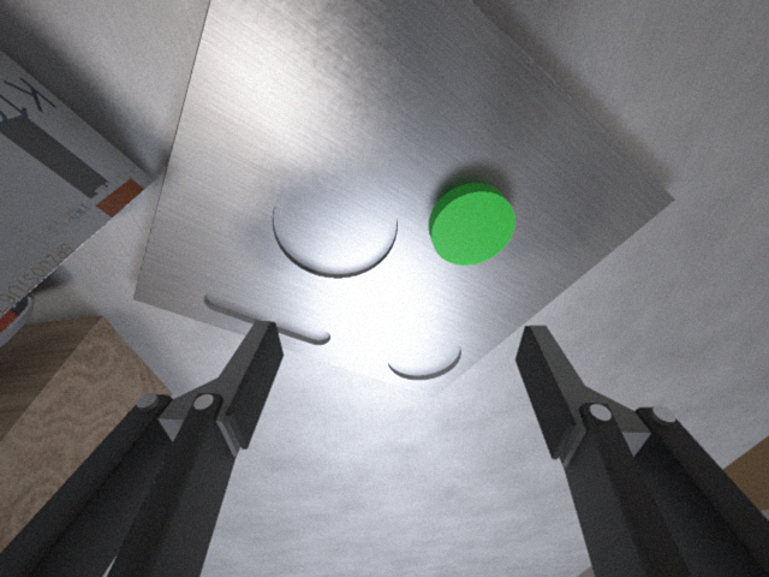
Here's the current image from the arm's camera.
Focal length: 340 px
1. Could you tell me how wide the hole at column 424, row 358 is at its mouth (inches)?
About 2 inches.
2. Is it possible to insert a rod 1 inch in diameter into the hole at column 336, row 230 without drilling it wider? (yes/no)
Yes.
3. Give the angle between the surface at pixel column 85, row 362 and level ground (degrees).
About 90°.
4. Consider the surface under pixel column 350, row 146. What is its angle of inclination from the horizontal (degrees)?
About 0°.
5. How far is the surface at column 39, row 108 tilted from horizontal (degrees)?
About 90°.
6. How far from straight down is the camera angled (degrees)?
About 40°.
